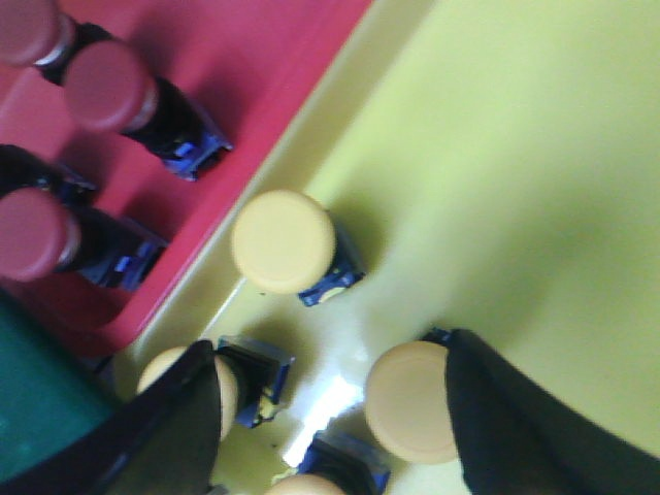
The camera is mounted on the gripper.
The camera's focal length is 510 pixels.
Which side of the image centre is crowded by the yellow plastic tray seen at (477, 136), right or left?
right
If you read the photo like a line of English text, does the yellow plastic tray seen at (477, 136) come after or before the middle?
after
